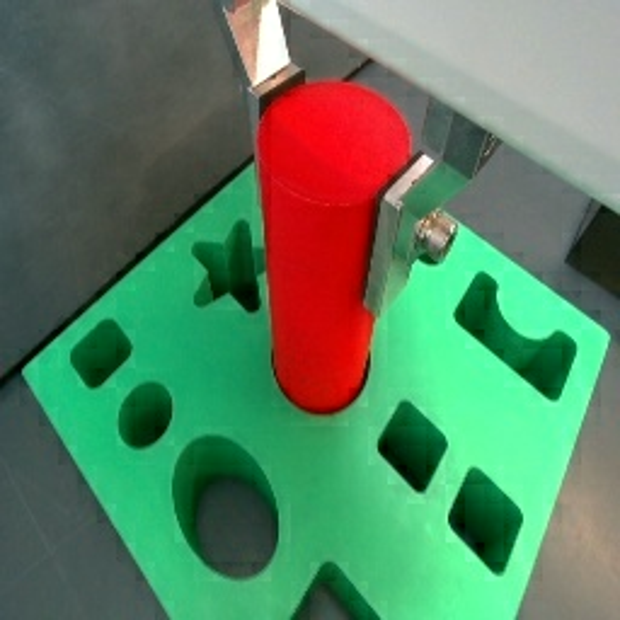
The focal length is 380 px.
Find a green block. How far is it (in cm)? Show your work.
Position in the image: (434, 495)
Opposite edges: (49, 346), (557, 489)
Size in pixels = √((557 - 49)² + (489 - 346)²) = 528 px
Real size ≈ 25.9 cm
Distance = focal length × real size / size in pixels = 380 × 25.9 / 528 = 18.6 cm
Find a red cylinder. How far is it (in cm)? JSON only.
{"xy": [325, 151], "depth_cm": 12.0}
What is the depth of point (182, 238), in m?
0.23
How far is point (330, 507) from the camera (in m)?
0.17
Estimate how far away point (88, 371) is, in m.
0.21
